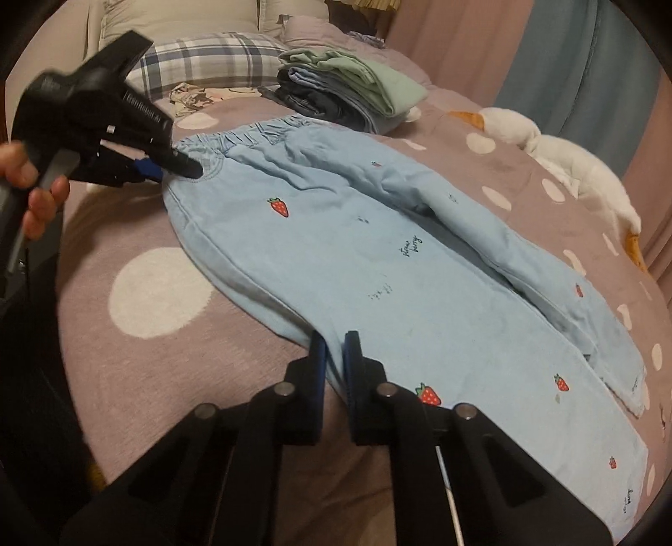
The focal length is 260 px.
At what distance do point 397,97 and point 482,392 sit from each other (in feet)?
1.433

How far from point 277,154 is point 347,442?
0.853 feet

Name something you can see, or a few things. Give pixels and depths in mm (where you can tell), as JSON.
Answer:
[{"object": "white plush toy", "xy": [580, 177]}, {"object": "plaid pillow", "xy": [202, 59]}, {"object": "mauve blanket", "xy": [160, 361], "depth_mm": 101}]

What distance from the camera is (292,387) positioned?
7.8 centimetres

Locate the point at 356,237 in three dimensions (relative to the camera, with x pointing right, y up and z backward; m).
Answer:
(0.014, 0.028, -0.189)

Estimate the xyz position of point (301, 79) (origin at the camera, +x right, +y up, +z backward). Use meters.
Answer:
(-0.066, 0.366, -0.375)

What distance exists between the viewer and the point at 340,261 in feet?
0.556

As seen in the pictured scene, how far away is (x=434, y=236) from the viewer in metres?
0.215

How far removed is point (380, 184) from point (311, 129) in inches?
5.73

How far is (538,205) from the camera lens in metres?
0.381

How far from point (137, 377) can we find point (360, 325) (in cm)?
12.4

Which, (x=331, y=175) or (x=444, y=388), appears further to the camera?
(x=331, y=175)

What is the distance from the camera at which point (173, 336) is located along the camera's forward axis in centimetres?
11.1

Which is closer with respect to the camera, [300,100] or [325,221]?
[325,221]

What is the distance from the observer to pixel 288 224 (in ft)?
0.594

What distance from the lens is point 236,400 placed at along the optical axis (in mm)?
100

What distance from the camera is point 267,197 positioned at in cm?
19.8

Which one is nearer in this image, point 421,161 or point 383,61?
point 421,161
